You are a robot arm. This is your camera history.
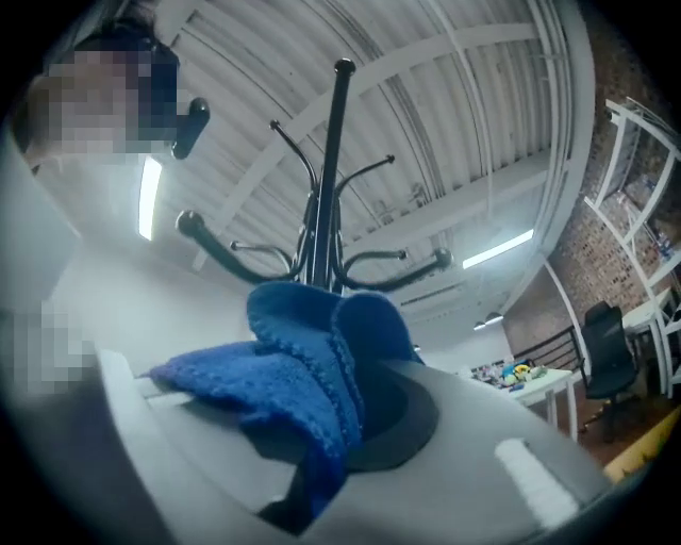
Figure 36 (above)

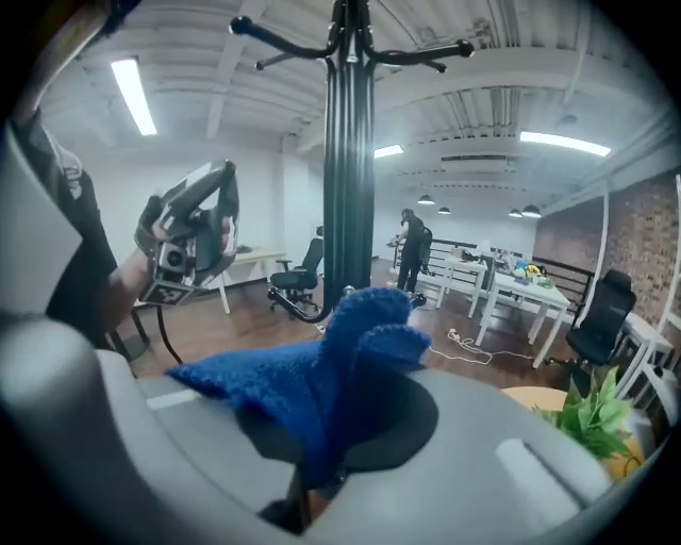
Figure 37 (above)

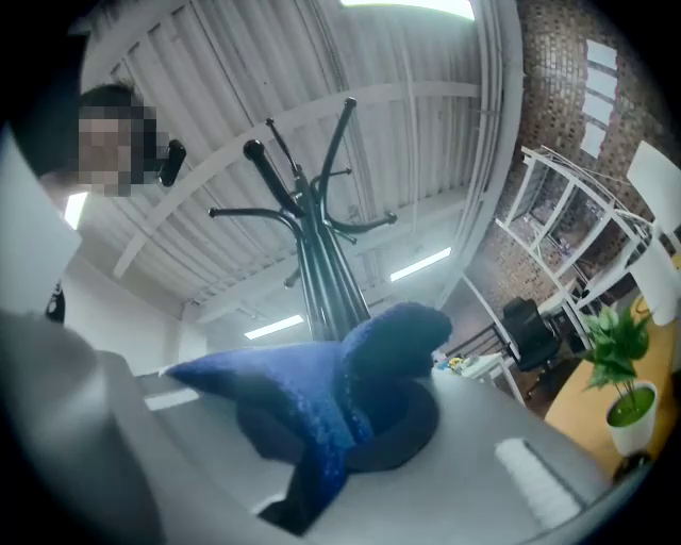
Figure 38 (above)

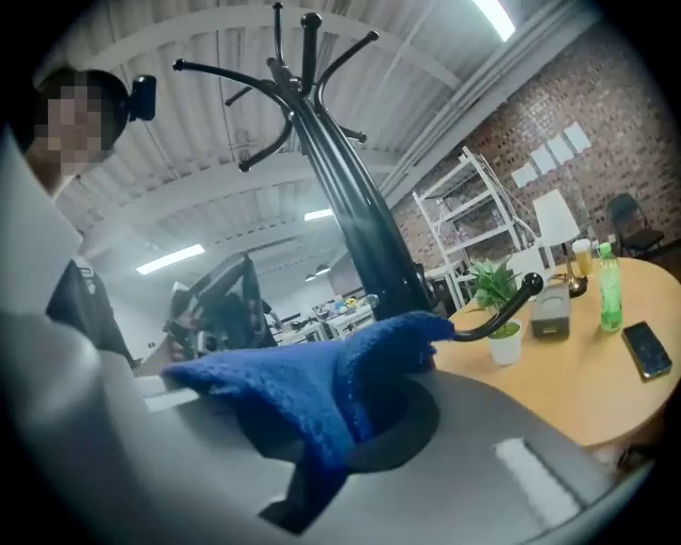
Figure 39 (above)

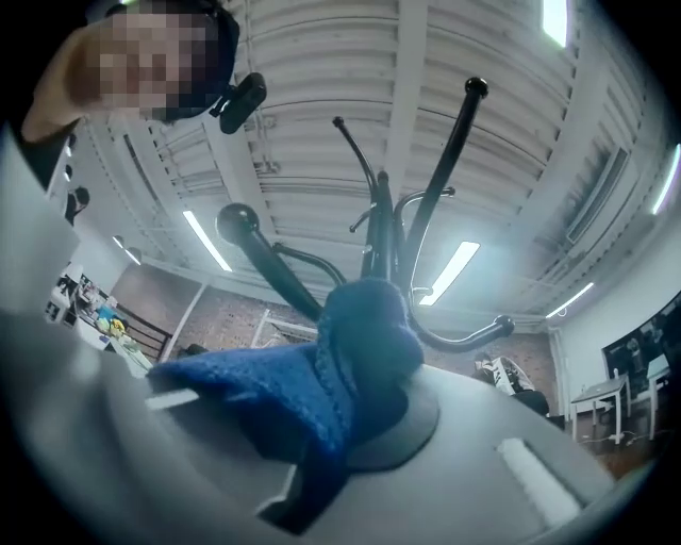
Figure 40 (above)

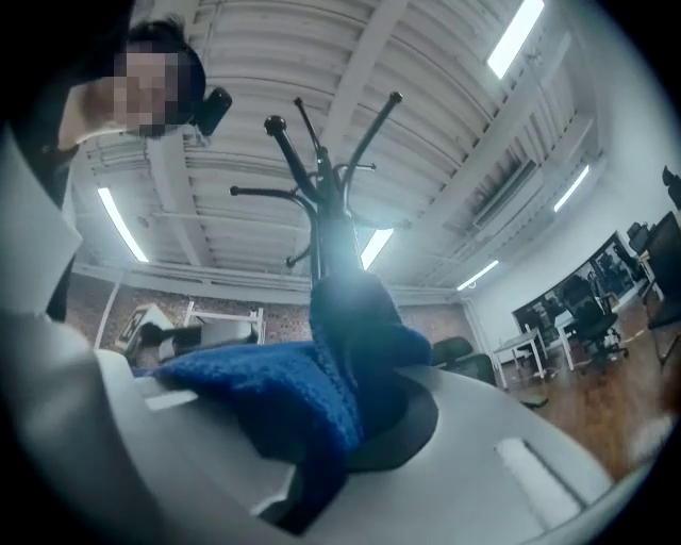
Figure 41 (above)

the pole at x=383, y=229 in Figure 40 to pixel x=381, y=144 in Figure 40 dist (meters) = 1.53
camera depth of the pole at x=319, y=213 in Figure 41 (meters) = 0.20
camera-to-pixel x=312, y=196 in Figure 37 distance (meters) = 3.59
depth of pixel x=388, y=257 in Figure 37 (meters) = 5.43
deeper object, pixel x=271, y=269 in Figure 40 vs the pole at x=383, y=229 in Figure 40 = pole at x=383, y=229 in Figure 40
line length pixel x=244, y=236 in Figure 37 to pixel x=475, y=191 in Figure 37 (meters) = 6.69
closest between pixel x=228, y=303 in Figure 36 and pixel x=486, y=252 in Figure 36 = pixel x=486, y=252 in Figure 36
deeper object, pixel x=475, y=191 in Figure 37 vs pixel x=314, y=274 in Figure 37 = pixel x=475, y=191 in Figure 37
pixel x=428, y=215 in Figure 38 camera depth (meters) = 2.11
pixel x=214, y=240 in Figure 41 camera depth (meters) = 2.14
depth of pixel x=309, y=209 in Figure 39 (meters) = 3.48
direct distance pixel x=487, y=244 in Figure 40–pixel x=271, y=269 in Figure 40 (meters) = 2.63
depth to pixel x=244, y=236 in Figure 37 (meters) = 2.73
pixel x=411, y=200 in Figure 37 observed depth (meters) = 5.54
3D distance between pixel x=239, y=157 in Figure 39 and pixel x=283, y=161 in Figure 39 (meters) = 0.55
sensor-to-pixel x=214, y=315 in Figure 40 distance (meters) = 2.74
